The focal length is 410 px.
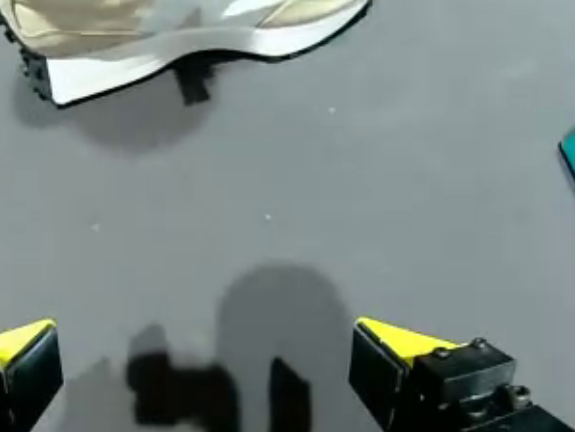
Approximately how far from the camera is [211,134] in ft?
0.817

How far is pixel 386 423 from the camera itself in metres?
0.097

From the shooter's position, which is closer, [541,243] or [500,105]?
[541,243]

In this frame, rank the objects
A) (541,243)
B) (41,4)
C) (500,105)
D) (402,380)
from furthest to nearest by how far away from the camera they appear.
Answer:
(500,105), (541,243), (41,4), (402,380)

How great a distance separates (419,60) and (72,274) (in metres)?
0.292

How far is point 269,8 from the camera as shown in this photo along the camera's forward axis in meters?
0.240

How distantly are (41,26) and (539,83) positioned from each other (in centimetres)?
40.5

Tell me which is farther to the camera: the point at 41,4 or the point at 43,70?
the point at 43,70

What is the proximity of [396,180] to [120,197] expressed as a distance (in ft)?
0.564

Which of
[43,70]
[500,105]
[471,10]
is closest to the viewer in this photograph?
[43,70]

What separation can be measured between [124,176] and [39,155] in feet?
0.204

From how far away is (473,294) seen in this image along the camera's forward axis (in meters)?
0.240

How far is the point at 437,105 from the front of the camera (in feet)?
0.938

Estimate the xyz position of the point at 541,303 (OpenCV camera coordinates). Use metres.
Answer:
(0.183, 0.064, 0.246)

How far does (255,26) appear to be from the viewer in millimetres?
249

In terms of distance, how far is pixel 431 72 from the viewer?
29.7cm

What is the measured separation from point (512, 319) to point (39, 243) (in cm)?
30.2

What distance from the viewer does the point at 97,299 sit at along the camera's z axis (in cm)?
20.4

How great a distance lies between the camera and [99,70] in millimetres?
231

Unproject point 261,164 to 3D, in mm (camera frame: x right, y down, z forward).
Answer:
(-16, -31, 247)

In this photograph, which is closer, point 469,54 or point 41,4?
point 41,4

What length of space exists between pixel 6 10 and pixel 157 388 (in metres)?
0.233

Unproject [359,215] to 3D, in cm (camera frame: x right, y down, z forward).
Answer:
(4.4, 0.0, 24.6)
